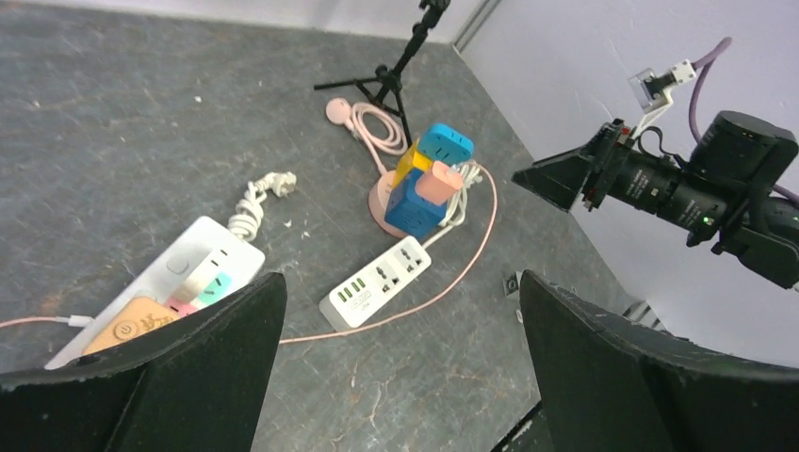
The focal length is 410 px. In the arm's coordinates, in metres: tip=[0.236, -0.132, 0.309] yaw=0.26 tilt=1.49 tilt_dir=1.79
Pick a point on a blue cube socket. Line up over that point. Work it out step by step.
Blue cube socket: pixel (415, 216)
Where the gripper would land: (239, 414)
Gap right in the image ≈ 0.153 m
Gap up in the image ≈ 0.237 m
Image right, in the arm's axes = (cos(yaw), sin(yaw)) = (cos(0.26), sin(0.26)) = (0.966, 0.257)
Image up, in the arm's axes = (-sin(yaw), cos(yaw)) = (-0.257, 0.966)
Move = gap right × image right + gap up × image up = 0.153 × (0.966, 0.257) + 0.237 × (-0.257, 0.966) = (0.087, 0.268) m
Target = tip + move = (0.236, -0.132) + (0.087, 0.268) = (0.323, 0.136) m
Length of the move = √(0.087² + 0.268²) = 0.282 m
Already lined up (within 0.02 m)? 0.282 ≥ 0.02, so no
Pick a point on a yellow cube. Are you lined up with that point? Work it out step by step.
Yellow cube: pixel (415, 160)
Where the gripper would land: (239, 414)
Gap right in the image ≈ 0.141 m
Gap up in the image ≈ 0.308 m
Image right, in the arm's axes = (cos(yaw), sin(yaw)) = (cos(0.26), sin(0.26)) = (0.966, 0.257)
Image up, in the arm's axes = (-sin(yaw), cos(yaw)) = (-0.257, 0.966)
Move = gap right × image right + gap up × image up = 0.141 × (0.966, 0.257) + 0.308 × (-0.257, 0.966) = (0.057, 0.334) m
Target = tip + move = (0.236, -0.132) + (0.057, 0.334) = (0.293, 0.202) m
Length of the move = √(0.057² + 0.334²) = 0.339 m
Lined up (within 0.02 m)? 0.339 ≥ 0.02, so no
